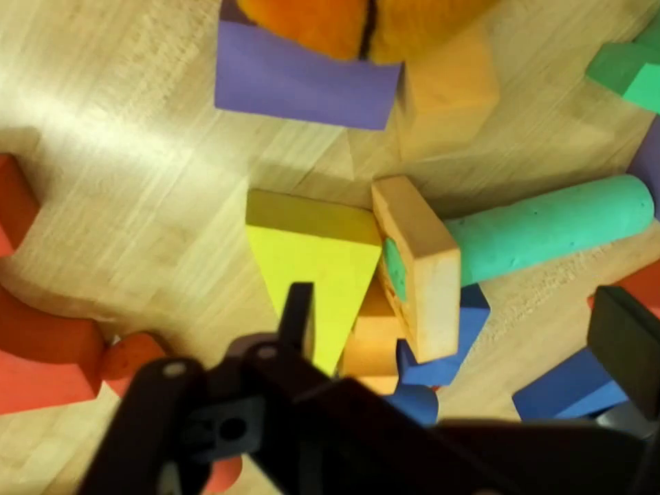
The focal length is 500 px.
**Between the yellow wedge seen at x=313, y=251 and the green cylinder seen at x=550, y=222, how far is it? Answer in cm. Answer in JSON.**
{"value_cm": 13.0}

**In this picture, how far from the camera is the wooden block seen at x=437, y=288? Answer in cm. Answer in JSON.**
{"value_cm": 23.6}

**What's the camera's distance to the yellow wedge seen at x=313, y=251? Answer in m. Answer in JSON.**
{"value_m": 0.268}

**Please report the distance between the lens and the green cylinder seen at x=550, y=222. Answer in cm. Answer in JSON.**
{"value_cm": 26.8}

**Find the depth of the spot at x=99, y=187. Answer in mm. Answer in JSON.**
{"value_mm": 275}

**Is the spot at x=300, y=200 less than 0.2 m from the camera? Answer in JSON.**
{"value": false}

